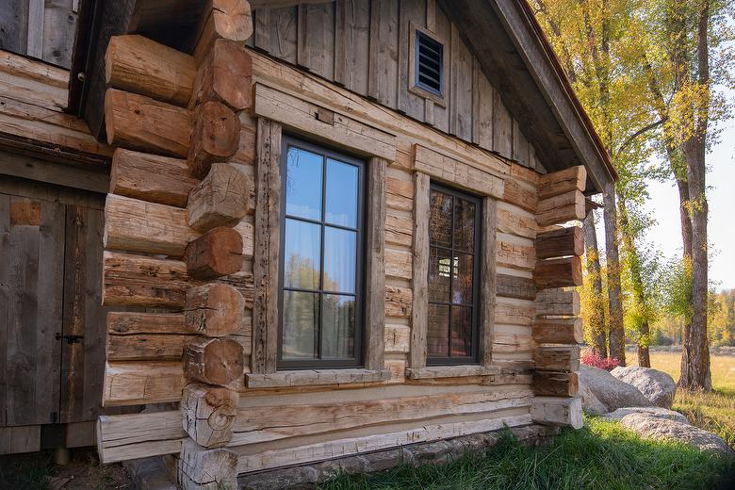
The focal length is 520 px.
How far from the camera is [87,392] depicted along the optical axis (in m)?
4.41

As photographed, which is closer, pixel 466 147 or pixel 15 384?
pixel 15 384

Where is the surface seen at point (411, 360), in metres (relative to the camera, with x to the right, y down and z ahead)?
(0.40, 1.06, 4.74)

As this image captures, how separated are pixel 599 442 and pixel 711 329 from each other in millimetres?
10844

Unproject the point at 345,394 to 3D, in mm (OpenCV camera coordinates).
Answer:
(-181, 1219, 4223)

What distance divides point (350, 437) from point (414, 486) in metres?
0.63

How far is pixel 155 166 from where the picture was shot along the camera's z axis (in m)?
3.20

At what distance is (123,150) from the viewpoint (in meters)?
3.12

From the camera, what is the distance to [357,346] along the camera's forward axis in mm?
4387

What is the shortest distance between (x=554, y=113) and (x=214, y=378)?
15.8ft

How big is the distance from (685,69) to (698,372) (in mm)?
8139

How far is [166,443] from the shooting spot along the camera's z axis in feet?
10.7

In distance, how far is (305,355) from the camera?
159 inches

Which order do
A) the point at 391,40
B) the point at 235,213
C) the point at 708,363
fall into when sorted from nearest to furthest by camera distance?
the point at 235,213 → the point at 391,40 → the point at 708,363

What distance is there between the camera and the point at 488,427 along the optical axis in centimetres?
551

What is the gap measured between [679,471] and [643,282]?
9.69 metres

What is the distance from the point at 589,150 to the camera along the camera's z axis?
6352 millimetres

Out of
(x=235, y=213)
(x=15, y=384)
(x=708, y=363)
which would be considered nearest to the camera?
(x=235, y=213)

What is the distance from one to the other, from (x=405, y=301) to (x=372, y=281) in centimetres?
49

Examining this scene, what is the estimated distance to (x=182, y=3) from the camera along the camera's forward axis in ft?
10.1

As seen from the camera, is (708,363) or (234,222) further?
(708,363)

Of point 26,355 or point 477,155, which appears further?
point 477,155

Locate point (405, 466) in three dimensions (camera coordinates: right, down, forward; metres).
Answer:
(0.32, 1.88, 4.38)
